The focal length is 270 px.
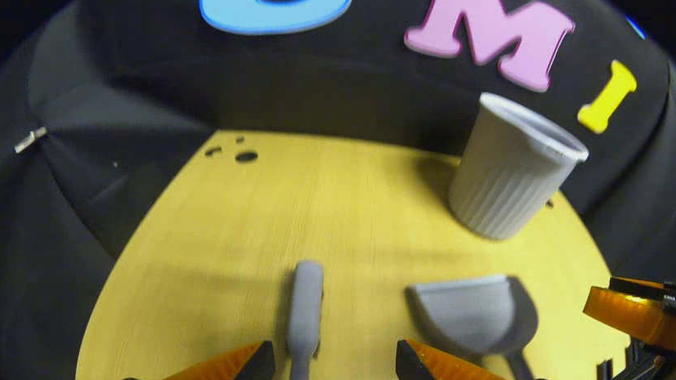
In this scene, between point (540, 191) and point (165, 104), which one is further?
point (165, 104)

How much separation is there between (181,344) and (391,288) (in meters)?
0.295

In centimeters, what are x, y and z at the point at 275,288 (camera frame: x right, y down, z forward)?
(-8.4, 14.6, 31.4)

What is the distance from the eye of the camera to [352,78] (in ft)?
1.668

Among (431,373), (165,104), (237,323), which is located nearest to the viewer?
(431,373)

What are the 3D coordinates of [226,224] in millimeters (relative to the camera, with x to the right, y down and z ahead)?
(-183, 59, 396)

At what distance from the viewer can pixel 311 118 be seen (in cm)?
59.0

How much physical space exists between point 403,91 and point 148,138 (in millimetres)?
634

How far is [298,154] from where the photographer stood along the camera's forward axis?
57.7cm

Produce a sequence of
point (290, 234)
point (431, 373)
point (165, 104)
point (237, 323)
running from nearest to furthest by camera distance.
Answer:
point (431, 373)
point (237, 323)
point (290, 234)
point (165, 104)

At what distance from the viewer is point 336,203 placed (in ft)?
1.496

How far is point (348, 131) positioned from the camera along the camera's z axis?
0.603 m

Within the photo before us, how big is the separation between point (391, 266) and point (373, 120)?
0.379m

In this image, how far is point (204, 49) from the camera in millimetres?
442

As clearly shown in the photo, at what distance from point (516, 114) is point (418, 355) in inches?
19.80

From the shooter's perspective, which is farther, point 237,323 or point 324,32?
point 324,32

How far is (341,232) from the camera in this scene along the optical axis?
0.404 m

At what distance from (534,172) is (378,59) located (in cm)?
37.4

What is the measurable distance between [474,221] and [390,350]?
0.964 feet

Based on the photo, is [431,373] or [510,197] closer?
[431,373]

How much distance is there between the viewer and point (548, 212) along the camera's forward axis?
1.662 feet

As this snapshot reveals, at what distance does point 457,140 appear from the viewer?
582 mm

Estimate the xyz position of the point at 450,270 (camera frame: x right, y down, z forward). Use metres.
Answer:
(0.175, 0.135, 0.358)
